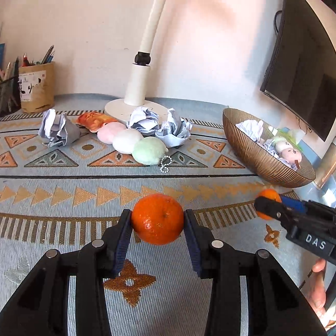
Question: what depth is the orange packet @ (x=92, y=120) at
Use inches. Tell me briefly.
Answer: The orange packet @ (x=92, y=120) sits 9.2 inches from the camera.

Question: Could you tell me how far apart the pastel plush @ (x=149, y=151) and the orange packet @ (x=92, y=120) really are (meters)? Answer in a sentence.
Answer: The real-world distance between the pastel plush @ (x=149, y=151) and the orange packet @ (x=92, y=120) is approximately 0.119 meters.

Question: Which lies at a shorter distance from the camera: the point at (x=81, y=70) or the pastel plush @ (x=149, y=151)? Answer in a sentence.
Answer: Looking at the point at (x=81, y=70) and the pastel plush @ (x=149, y=151), the camera sits closer to the pastel plush @ (x=149, y=151).

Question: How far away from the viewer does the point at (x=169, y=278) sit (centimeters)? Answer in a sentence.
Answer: In camera coordinates, the point at (x=169, y=278) has a depth of 11.7 centimeters.

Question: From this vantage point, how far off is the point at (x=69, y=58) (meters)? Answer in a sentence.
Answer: The distance from the camera to the point at (x=69, y=58) is 0.275 meters.

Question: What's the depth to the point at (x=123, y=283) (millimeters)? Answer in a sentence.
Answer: Measured from the camera, the point at (x=123, y=283) is 103 millimeters away.

